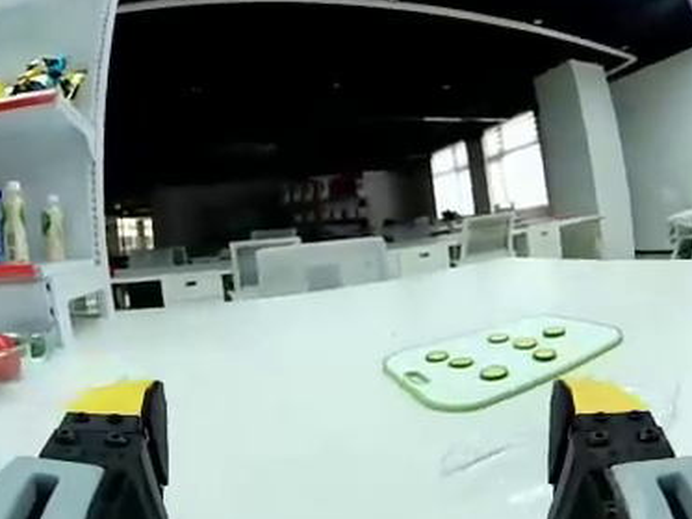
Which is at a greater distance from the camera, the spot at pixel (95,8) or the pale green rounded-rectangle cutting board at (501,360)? the spot at pixel (95,8)
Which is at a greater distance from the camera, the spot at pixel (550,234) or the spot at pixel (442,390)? the spot at pixel (550,234)
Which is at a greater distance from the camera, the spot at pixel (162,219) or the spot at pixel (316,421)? the spot at pixel (162,219)
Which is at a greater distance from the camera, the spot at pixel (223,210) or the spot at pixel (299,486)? the spot at pixel (223,210)
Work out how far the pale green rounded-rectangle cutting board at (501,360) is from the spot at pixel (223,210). 406.2 cm
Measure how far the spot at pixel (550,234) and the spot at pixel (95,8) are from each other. 339.5 cm
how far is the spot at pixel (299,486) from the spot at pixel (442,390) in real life 19.0 cm
